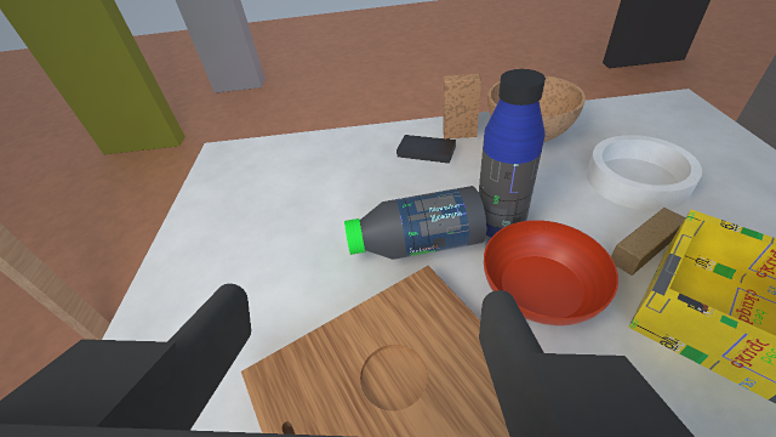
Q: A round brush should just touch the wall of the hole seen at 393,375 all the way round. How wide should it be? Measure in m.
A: 0.044 m
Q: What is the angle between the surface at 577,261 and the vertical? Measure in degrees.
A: 43°
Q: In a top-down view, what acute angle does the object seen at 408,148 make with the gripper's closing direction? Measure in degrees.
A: 17°
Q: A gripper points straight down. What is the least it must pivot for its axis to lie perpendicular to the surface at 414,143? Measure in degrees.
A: 0°
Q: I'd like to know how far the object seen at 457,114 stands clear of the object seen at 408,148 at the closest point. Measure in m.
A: 0.014 m
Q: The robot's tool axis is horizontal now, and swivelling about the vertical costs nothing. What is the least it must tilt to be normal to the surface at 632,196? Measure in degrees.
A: 0°
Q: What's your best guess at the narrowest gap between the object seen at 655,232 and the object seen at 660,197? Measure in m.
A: 0.018 m
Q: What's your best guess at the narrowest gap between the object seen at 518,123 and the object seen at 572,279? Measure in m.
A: 0.010 m
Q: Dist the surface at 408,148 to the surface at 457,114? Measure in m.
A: 0.071 m
